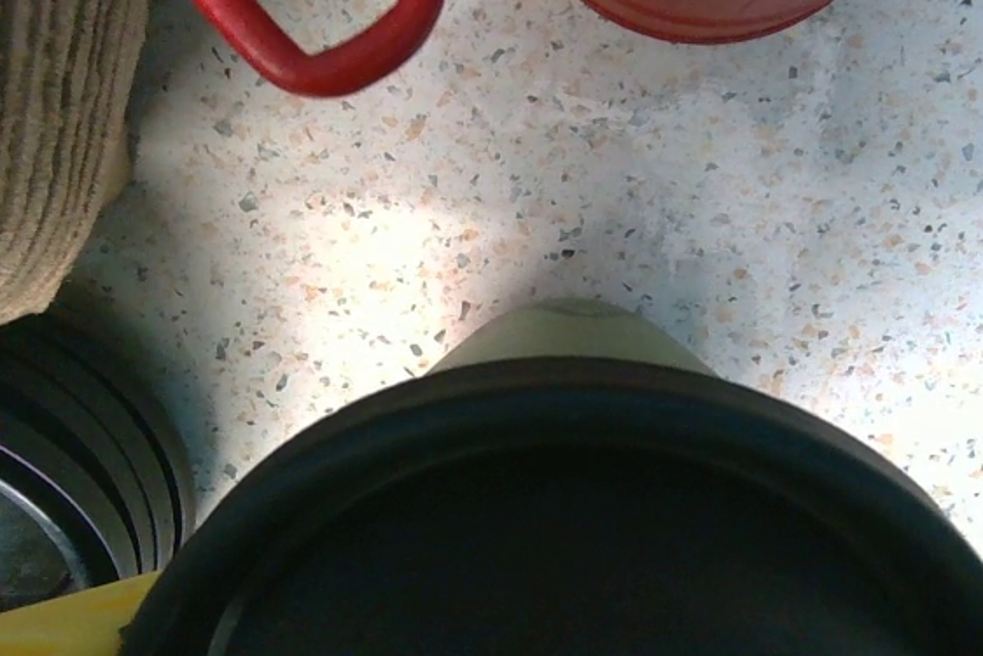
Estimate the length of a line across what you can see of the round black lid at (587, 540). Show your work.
Real size ≈ 6.7 cm
Edge pixels: (191, 540), (964, 540)
Apparent size = 964 − 191 = 773 px
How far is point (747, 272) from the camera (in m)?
0.161
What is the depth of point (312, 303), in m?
0.163
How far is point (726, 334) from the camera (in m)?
0.164
